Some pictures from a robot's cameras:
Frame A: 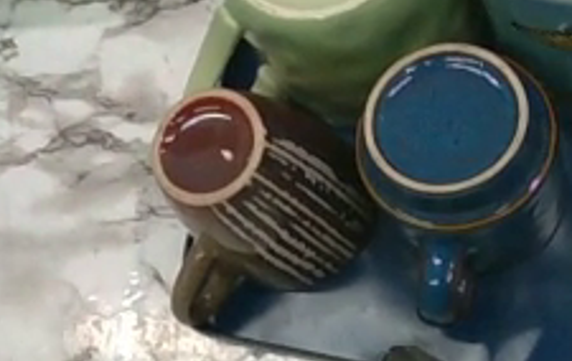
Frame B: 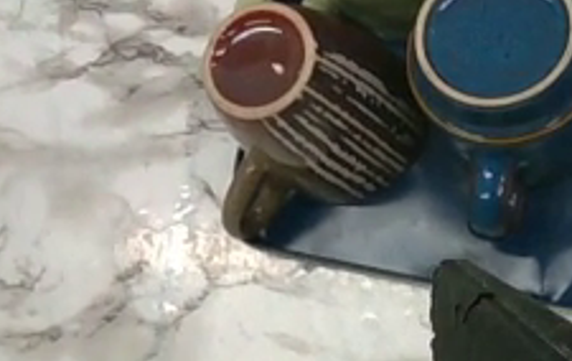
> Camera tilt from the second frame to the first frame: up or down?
Up
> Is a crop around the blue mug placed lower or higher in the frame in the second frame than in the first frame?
Higher
